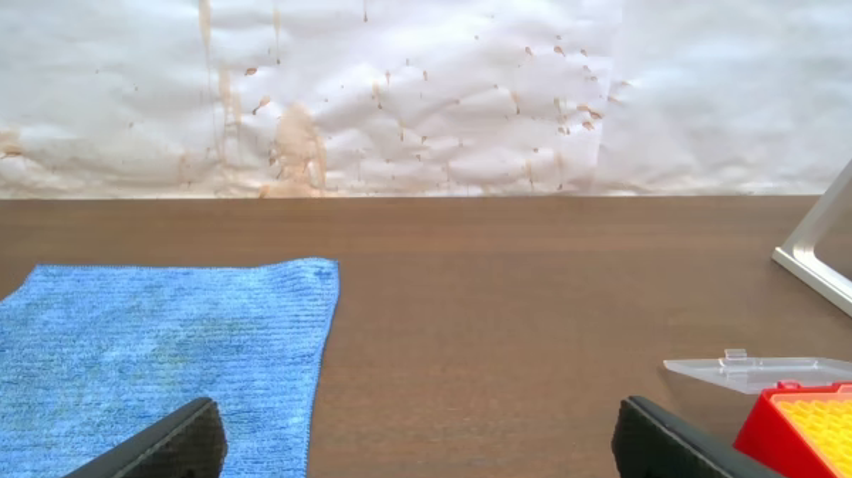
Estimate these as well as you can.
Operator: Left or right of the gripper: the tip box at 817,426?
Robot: right
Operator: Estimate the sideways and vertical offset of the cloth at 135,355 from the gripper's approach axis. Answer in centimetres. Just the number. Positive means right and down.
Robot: (-22, 14)
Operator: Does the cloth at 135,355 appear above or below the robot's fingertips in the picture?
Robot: above
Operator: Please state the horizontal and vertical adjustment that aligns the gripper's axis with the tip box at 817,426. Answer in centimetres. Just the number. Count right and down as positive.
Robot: (20, 11)
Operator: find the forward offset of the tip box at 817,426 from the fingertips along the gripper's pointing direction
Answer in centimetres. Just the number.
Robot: 11
